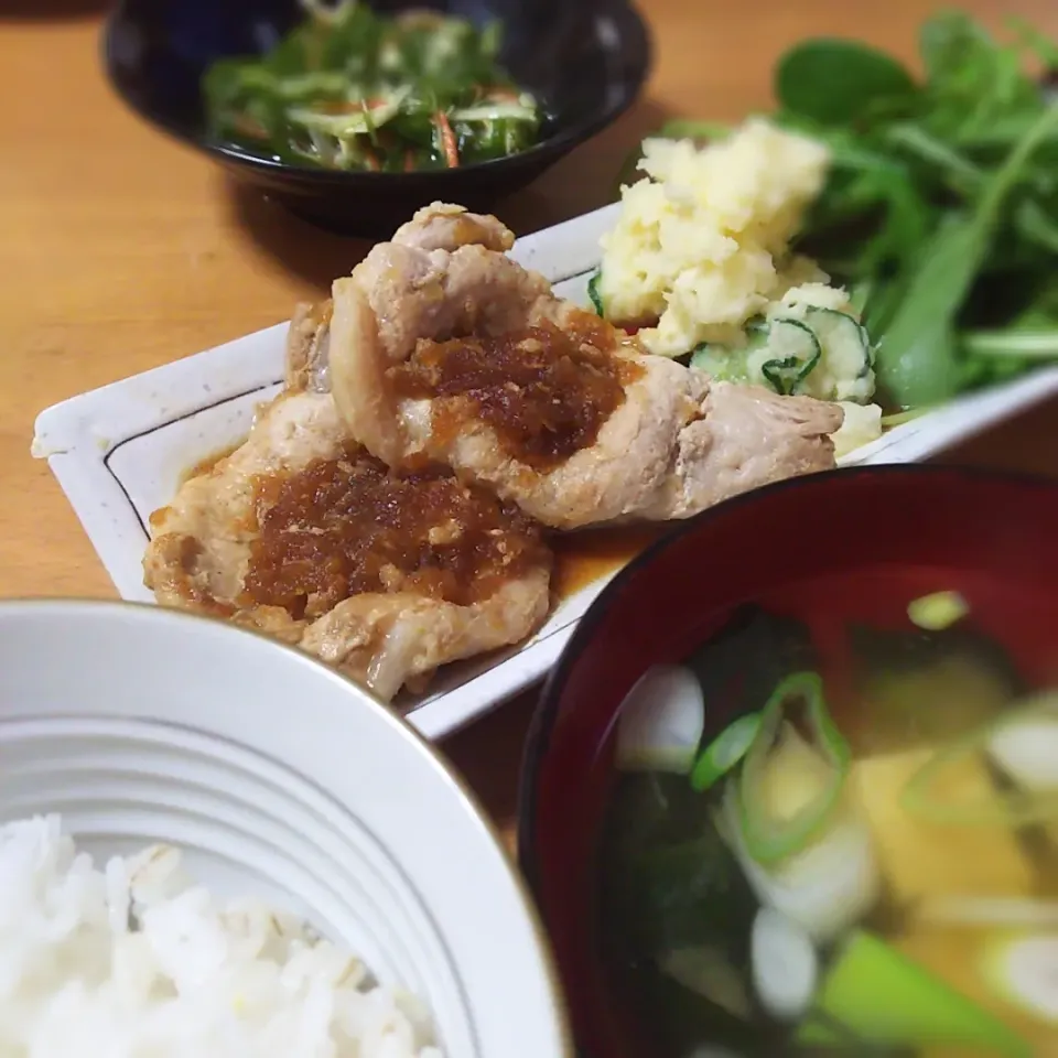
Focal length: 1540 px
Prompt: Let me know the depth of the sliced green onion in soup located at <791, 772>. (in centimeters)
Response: 22.4 centimetres

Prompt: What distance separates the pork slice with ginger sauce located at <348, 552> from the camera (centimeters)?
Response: 27.1 centimetres

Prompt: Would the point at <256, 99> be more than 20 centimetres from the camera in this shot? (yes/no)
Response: yes

